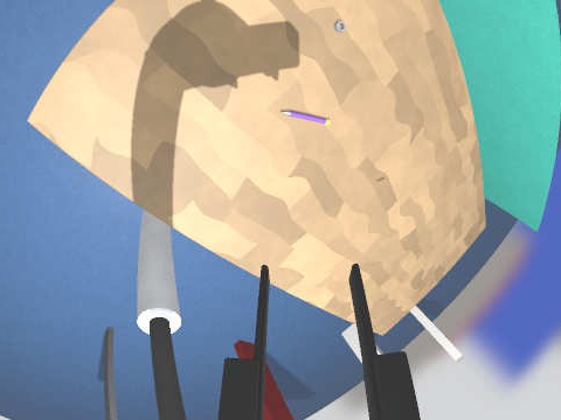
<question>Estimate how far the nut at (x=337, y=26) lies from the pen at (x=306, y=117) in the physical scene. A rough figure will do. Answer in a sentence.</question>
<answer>A straight line from the pen at (x=306, y=117) to the nut at (x=337, y=26) would be 15 centimetres long.</answer>
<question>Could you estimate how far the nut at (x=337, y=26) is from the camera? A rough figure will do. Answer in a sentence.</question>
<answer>The range from the camera to the nut at (x=337, y=26) is 32 centimetres.</answer>
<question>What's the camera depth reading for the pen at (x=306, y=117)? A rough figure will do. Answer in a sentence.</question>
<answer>From where the picture was taken, the pen at (x=306, y=117) is about 38 centimetres away.</answer>
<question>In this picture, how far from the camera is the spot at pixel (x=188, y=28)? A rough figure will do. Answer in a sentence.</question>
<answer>The scene depth at the spot at pixel (x=188, y=28) is 27 centimetres.</answer>
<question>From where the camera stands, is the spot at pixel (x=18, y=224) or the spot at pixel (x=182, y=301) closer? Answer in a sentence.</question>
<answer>In the depth comparison of the spot at pixel (x=18, y=224) and the spot at pixel (x=182, y=301), the closer one is the spot at pixel (x=18, y=224).</answer>
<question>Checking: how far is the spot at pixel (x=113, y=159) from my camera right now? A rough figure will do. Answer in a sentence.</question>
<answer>The image puts the spot at pixel (x=113, y=159) at a depth of 31 centimetres.</answer>
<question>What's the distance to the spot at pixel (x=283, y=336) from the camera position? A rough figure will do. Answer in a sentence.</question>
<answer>The spot at pixel (x=283, y=336) is at a depth of 200 centimetres.</answer>
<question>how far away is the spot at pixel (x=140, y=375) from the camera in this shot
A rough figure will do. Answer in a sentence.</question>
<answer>The spot at pixel (x=140, y=375) is at a depth of 163 centimetres.</answer>
